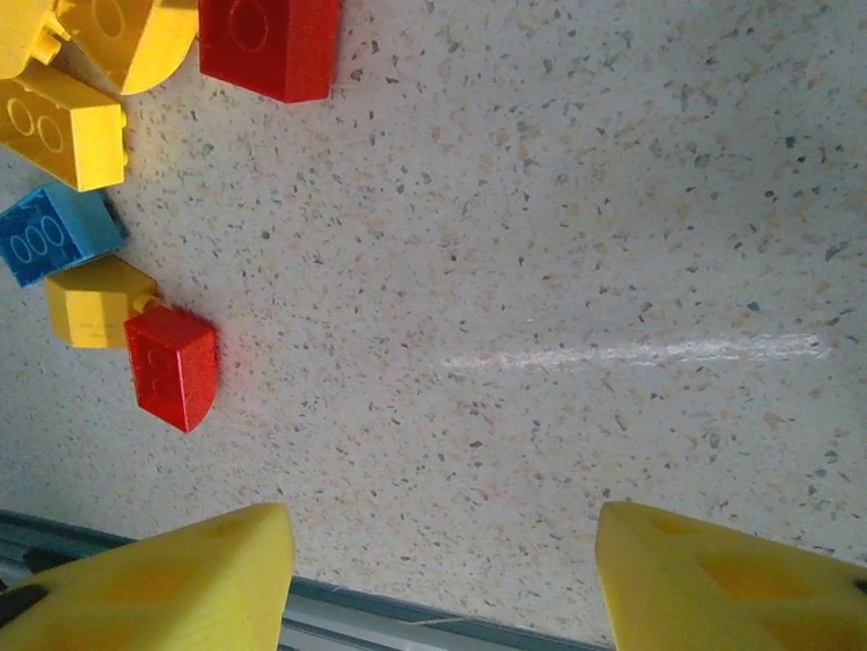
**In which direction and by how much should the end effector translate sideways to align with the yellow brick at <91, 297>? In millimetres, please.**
148 mm left, more or less.

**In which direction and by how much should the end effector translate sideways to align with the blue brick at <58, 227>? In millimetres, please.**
157 mm left, more or less.

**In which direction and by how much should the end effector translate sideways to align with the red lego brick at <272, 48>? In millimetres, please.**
44 mm left, more or less.

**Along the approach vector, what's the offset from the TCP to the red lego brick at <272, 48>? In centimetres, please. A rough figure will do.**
9 cm.

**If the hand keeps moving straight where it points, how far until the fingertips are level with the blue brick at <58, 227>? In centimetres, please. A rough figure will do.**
14 cm in the pointing direction.

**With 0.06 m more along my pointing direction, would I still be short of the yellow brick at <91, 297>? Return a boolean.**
true

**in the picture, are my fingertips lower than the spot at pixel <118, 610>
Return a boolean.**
False.

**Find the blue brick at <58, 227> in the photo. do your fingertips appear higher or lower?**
In the photo, the fingertips appear lower than the blue brick at <58, 227>.

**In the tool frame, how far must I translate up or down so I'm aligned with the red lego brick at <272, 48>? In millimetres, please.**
Shift 78 mm up.

